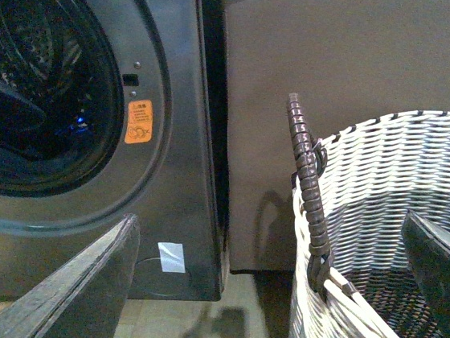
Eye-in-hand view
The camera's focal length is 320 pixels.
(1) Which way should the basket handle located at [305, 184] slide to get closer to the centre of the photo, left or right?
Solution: left
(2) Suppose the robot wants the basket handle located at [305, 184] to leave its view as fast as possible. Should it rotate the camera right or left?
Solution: left
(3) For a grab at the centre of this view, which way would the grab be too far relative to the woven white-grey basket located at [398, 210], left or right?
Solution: left
